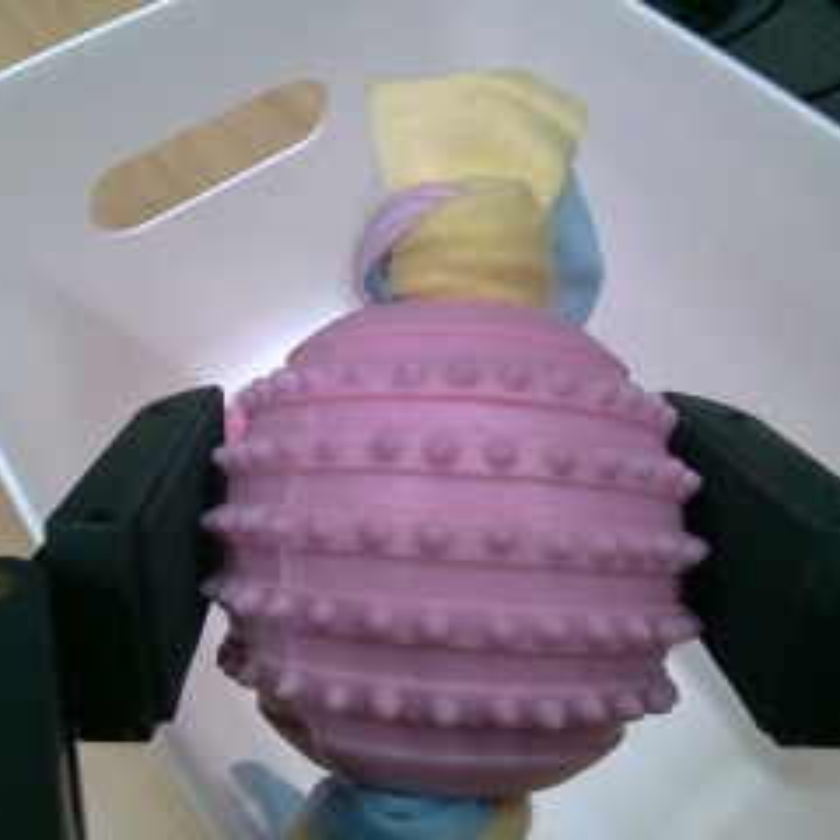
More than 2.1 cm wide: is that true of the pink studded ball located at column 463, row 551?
Yep

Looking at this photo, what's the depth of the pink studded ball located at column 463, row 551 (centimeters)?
6.6 cm

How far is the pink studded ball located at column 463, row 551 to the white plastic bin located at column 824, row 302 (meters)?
0.168 m

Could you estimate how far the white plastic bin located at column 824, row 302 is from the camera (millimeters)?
190 mm

